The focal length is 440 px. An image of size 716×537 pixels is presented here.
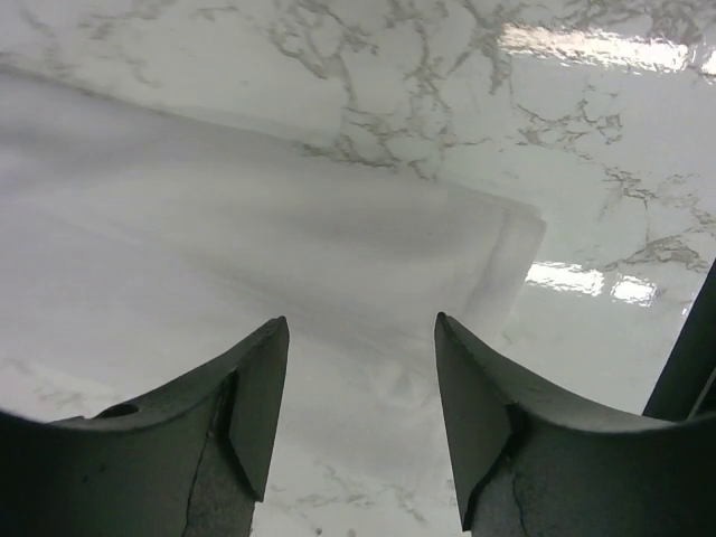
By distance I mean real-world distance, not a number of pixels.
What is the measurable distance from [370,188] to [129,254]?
15.5 centimetres

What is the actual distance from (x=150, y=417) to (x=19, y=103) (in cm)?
26.6

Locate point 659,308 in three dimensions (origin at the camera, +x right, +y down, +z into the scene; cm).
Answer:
(14.1, 1.8, 20.7)

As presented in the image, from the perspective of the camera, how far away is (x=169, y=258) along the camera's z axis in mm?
258

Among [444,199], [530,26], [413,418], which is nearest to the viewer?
[530,26]

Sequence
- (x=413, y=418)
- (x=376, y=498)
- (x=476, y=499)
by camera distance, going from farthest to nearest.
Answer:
(x=376, y=498) → (x=413, y=418) → (x=476, y=499)

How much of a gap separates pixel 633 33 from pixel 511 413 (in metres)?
0.17

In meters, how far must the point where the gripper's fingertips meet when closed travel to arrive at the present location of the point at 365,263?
0.09

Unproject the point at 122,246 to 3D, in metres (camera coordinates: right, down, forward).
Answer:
(-0.145, -0.014, 0.262)

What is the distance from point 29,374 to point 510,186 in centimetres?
35.8

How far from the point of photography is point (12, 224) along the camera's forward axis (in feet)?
0.90

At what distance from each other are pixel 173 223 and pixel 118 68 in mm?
83

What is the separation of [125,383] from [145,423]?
11.15 inches

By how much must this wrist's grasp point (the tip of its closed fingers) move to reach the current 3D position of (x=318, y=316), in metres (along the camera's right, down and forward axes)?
(-0.024, 0.007, 0.100)

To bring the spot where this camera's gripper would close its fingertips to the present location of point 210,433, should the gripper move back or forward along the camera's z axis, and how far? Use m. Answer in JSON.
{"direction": "back", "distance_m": 0.074}

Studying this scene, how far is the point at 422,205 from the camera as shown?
0.21 meters

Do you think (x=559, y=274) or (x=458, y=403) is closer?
(x=458, y=403)

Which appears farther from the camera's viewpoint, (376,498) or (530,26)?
(376,498)

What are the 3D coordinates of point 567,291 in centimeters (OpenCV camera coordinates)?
(10.0, 1.0, 21.4)

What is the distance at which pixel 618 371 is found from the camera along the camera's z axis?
0.732 ft

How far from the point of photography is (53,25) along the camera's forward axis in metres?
0.22

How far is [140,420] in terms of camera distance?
0.212 feet

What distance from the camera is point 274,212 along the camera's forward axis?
9.16 inches

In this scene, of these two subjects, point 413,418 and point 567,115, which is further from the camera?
point 413,418

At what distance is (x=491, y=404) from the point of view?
0.08m

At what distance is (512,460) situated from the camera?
0.237ft

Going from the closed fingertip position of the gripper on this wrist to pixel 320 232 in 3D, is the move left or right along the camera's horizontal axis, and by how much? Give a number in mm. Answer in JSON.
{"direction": "left", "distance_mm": 21}
